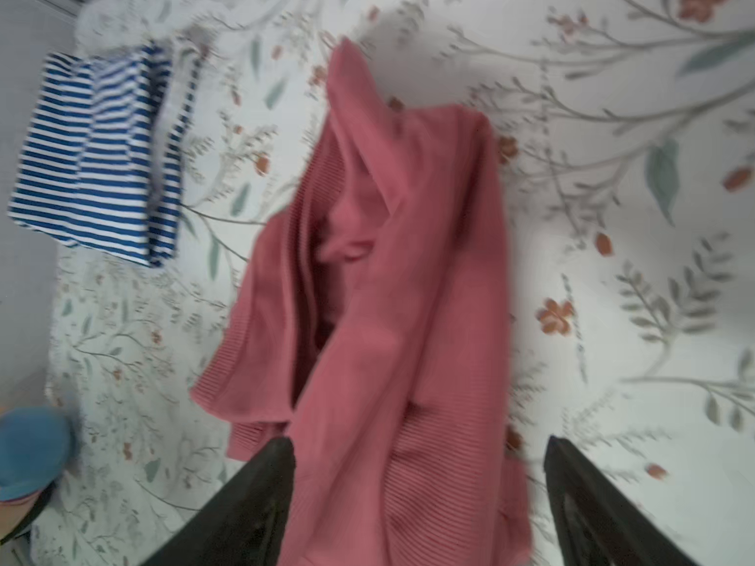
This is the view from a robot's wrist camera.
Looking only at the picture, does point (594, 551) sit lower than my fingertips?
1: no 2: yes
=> 2
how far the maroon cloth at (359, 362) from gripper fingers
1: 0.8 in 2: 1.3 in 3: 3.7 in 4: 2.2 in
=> 4
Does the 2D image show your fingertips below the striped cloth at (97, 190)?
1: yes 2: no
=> 1
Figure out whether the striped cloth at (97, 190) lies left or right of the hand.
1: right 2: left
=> 2
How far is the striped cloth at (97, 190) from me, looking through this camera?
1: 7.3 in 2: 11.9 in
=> 2
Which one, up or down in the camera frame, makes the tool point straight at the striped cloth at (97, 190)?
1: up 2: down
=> 1
